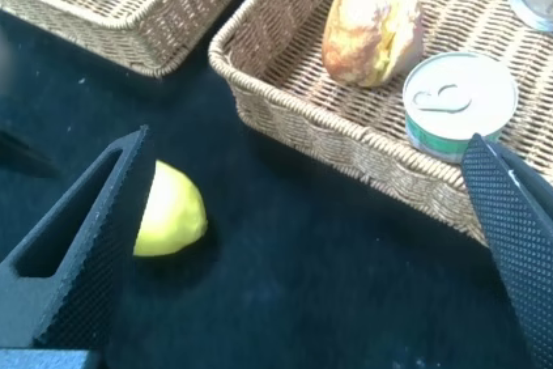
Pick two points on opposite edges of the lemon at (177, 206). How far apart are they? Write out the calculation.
Actual span ~ 5.1 cm
Edge pixels: (166, 253), (185, 177)
Apparent span = sqrt((185 - 166)**2 + (253 - 177)**2) = 78 px
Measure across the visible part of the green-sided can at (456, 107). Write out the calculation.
Actual span ~ 6.3 cm
Edge pixels: (405, 107), (515, 107)
Apparent span = 515 - 405 = 110 px
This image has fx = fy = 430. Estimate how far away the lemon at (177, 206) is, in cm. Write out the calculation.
Depth = focal length * actual span / apparent span = 430 * 5.1 / 78 = 28.1 cm
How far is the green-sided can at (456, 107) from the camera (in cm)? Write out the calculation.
Depth = focal length * actual span / apparent span = 430 * 6.3 / 110 = 24.6 cm
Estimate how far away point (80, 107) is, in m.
0.399
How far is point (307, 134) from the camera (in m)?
0.287
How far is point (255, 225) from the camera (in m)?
0.302
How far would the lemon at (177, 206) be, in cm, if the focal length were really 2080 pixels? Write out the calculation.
Depth = focal length * actual span / apparent span = 2080 * 5.1 / 78 = 136.0 cm
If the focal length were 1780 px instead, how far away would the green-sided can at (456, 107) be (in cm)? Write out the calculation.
Depth = focal length * actual span / apparent span = 1780 * 6.3 / 110 = 101.9 cm
